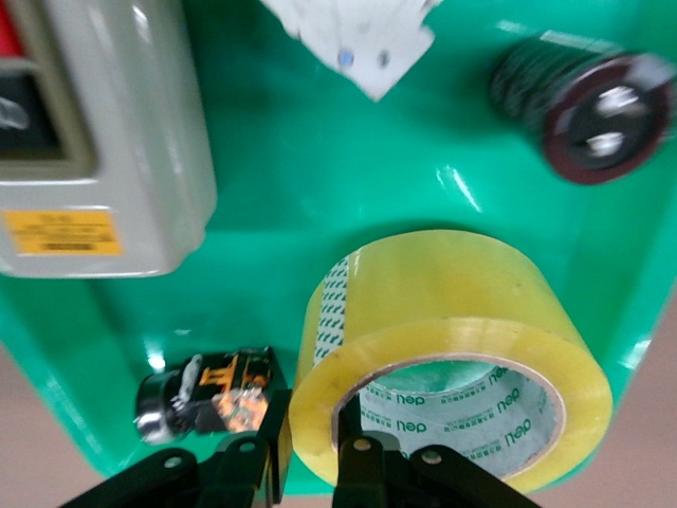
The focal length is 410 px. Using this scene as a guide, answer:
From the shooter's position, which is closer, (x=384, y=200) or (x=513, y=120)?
(x=513, y=120)

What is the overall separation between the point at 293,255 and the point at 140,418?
106 millimetres

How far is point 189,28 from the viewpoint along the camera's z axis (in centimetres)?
12.8

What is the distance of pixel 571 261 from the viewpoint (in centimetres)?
16.9

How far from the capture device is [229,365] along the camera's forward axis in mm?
199

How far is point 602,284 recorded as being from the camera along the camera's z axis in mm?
157

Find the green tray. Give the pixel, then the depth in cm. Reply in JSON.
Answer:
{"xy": [297, 191], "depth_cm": 15.9}

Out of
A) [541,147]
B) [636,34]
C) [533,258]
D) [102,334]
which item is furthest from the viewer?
[102,334]

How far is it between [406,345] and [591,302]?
0.308ft

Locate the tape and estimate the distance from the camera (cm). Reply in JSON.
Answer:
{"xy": [455, 307], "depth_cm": 11.7}

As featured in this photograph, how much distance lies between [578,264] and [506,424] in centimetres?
7.2

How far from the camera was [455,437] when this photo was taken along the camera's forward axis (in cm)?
17.8

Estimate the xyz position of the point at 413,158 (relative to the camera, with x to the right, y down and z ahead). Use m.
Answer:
(0.026, -0.037, 0.150)

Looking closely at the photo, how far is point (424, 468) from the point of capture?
105 millimetres

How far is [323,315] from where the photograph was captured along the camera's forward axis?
144mm

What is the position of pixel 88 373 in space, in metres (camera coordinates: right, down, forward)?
(-0.121, 0.054, 0.193)

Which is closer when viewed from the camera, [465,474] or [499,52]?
[465,474]

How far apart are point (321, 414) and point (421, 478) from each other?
4.3cm

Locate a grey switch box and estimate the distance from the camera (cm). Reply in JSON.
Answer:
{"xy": [95, 139], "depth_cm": 9.9}

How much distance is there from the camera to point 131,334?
0.204 meters
